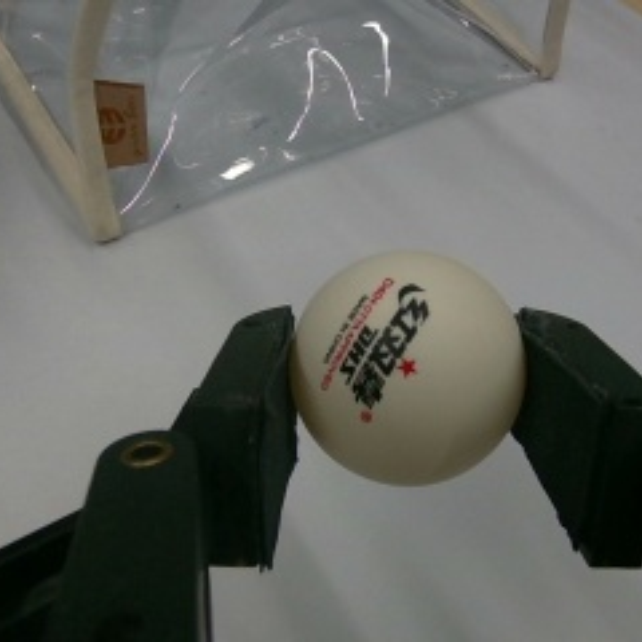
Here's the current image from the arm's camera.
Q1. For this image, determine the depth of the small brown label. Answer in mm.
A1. 214 mm

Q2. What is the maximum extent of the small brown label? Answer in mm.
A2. 29 mm

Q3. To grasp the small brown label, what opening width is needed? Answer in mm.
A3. 16 mm

